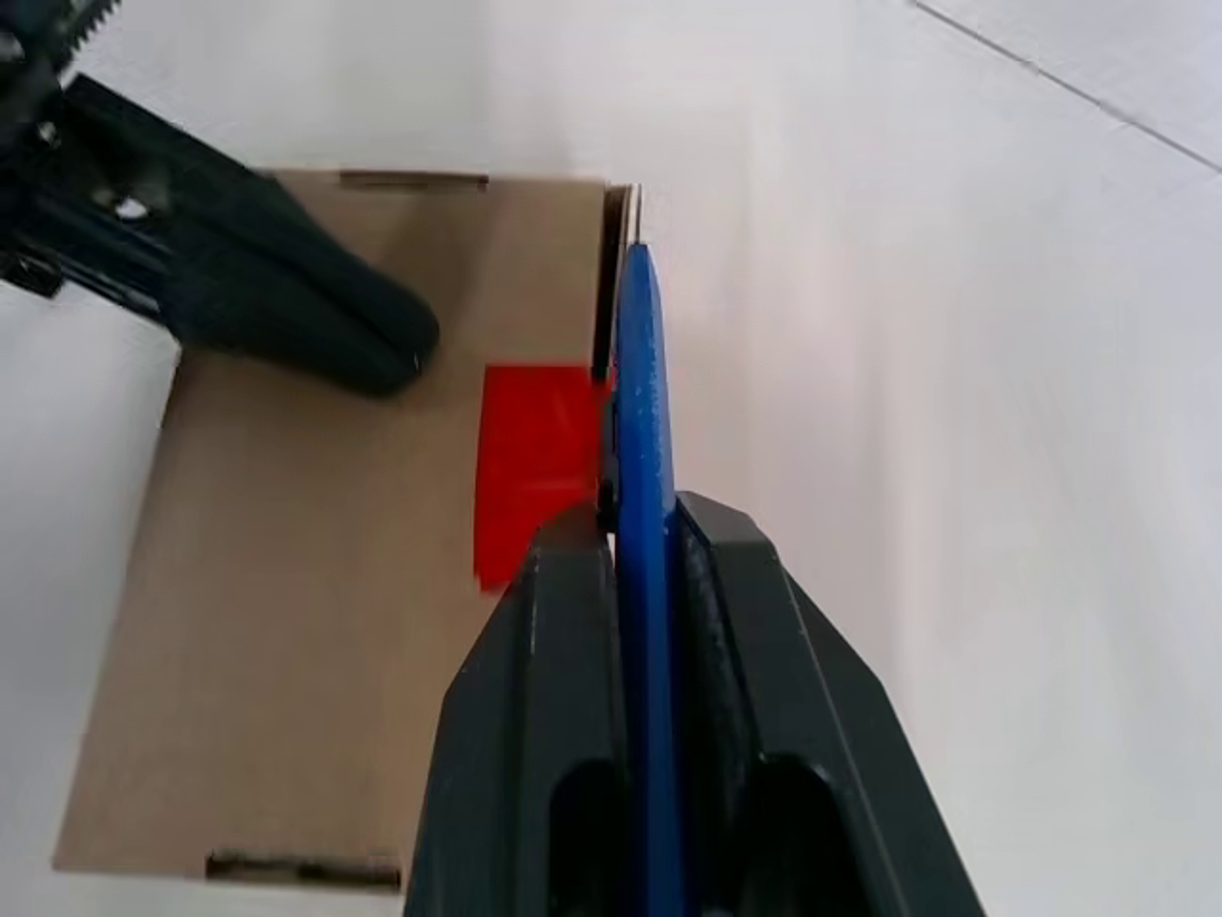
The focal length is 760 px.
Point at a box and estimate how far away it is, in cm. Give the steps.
Position in the image: (302, 612)
Endpoints: (150, 480), (471, 561)
Size in pixels = √((471 - 150)² + (561 - 480)²) = 331 px
Actual size ≈ 6.4 cm
Distance from the camera = focal length · actual size / size in pixels = 760 · 6.4 / 331 = 14.7 cm
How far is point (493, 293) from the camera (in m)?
0.160
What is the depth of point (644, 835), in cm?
6.1
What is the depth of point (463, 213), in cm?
16.7
